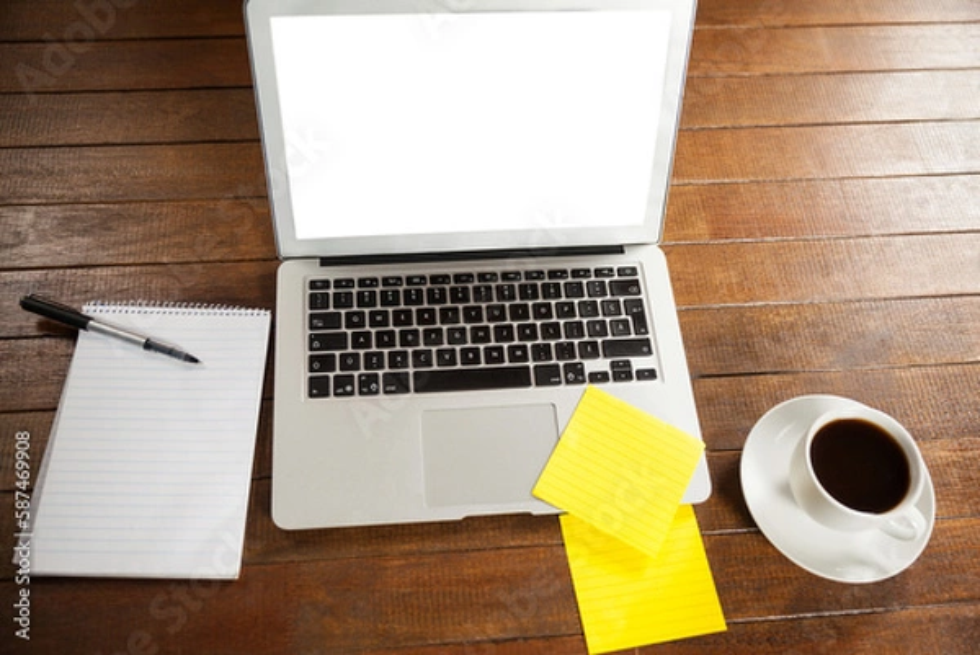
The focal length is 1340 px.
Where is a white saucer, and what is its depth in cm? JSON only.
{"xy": [802, 526], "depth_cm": 97.2}
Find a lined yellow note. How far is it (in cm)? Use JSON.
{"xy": [619, 471], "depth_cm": 99.3}
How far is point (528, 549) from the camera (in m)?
0.974
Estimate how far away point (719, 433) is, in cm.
103.0
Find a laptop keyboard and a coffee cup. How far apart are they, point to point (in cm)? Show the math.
Laptop keyboard: at (477, 332), depth ~ 102.7 cm
Coffee cup: at (859, 474), depth ~ 94.0 cm
Difference in the image plane ~ 28.7 cm
Depth difference = 102.7 - 94.0 = 8.7 cm
Straight-line distance = sqrt(difference in the image plane**2 + depth difference**2) = sqrt(28.7**2 + 8.7**2) = 30.0 cm
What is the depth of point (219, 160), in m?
1.148
